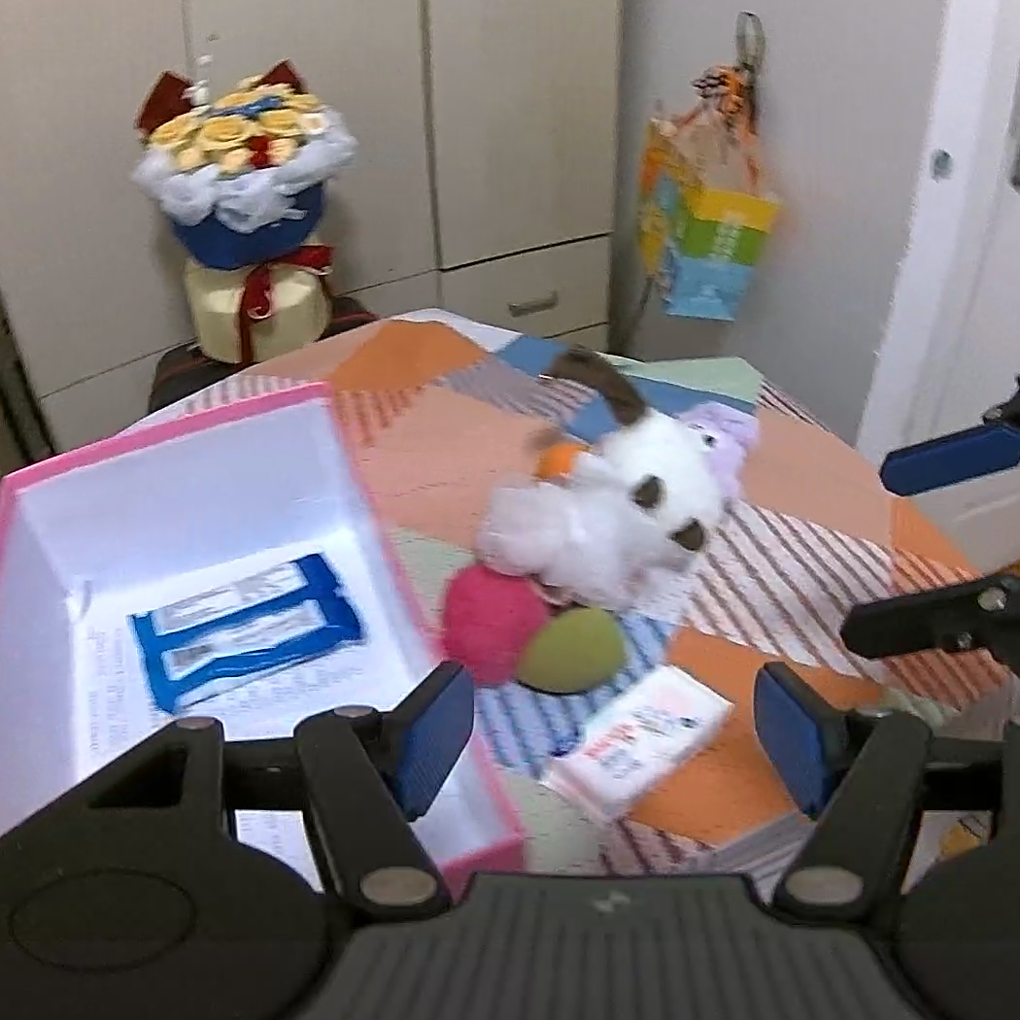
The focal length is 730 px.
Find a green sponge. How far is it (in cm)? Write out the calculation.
Location: (579, 651)
Endpoints: (517, 680), (620, 629)
Size in pixels = √((620 - 517)² + (680 - 629)²) = 115 px
True size ≈ 5.7 cm
Depth = focal length · true size / size in pixels = 730 · 5.7 / 115 = 36.2 cm
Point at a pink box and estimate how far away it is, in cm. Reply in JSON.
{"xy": [142, 519], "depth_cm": 36.0}
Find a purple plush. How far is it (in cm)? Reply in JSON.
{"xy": [731, 431], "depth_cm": 49.1}
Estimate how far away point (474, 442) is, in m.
0.491
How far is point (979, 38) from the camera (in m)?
0.585
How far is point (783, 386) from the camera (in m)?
1.005
